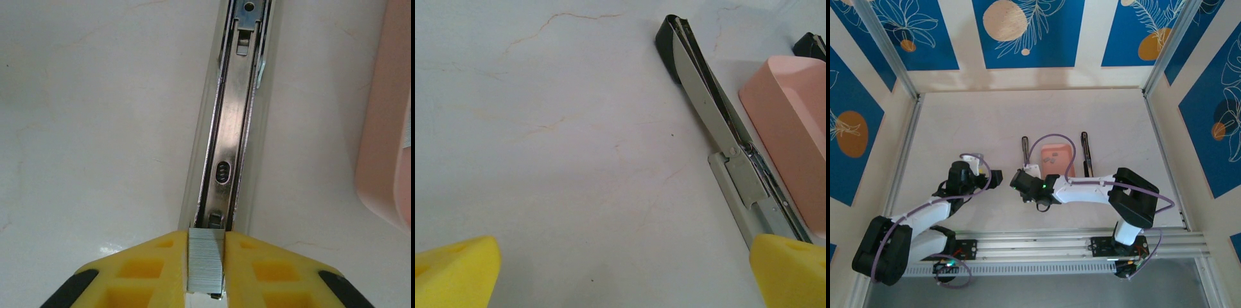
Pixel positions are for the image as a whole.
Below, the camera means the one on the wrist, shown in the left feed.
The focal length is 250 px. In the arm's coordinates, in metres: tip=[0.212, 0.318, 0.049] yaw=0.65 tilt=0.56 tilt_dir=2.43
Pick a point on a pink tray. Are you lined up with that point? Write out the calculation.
Pink tray: at (385, 128)
Going straight down, the gripper lands at: (208, 244)
Offset right in the image: about 0.066 m
Offset up in the image: about 0.044 m
Image right, in the arm's axes = (cos(yaw), sin(yaw)) = (cos(0.65), sin(0.65)) = (0.796, 0.605)
Image up, in the arm's axes = (-sin(yaw), cos(yaw)) = (-0.605, 0.796)
Move = offset right * image right + offset up * image up = 0.066 * (0.796, 0.605) + 0.044 * (-0.605, 0.796) = (0.026, 0.075) m
Goal = tip + move = (0.212, 0.318) + (0.026, 0.075) = (0.238, 0.393) m
Length of the move = sqrt(0.026^2 + 0.075^2) = 0.079 m
Lined up (within 0.02 m)? 0.079 >= 0.02, so no
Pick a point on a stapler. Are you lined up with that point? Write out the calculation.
Stapler: at (234, 128)
Going straight down, the gripper lands at: (208, 244)
Offset right in the image: about 0.009 m
Offset up in the image: about 0.046 m
Image right, in the arm's axes = (cos(yaw), sin(yaw)) = (cos(0.65), sin(0.65)) = (0.796, 0.605)
Image up, in the arm's axes = (-sin(yaw), cos(yaw)) = (-0.605, 0.796)
Move = offset right * image right + offset up * image up = 0.009 * (0.796, 0.605) + 0.046 * (-0.605, 0.796) = (-0.021, 0.042) m
Goal = tip + move = (0.212, 0.318) + (-0.021, 0.042) = (0.191, 0.360) m
Length of the move = sqrt((-0.021)^2 + 0.042^2) = 0.047 m
Lined up (within 0.02 m)? 0.047 >= 0.02, so no
